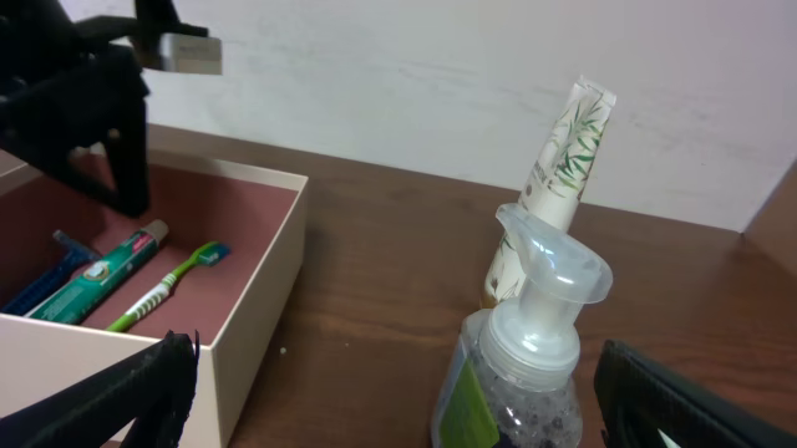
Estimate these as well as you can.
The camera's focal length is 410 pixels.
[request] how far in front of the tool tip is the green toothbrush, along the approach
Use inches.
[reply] 9.9 inches
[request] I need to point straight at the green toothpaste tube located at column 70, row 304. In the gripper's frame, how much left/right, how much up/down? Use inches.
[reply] 8.9 inches to the left and 3.8 inches down
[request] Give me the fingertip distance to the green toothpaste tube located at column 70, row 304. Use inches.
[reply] 11.5 inches
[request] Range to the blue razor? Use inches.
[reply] 11.4 inches
